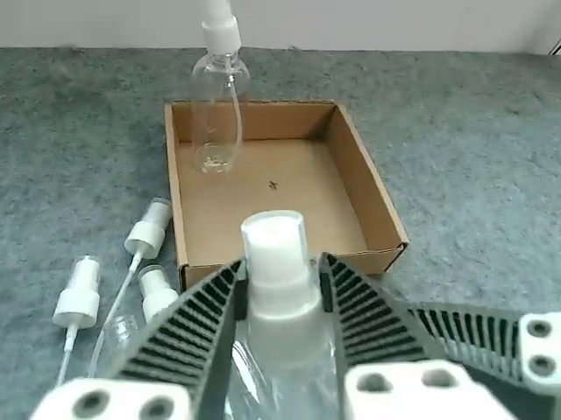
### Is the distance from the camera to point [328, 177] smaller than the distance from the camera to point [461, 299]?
nope

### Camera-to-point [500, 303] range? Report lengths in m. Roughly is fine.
0.29 m

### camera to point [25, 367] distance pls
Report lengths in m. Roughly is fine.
0.22 m

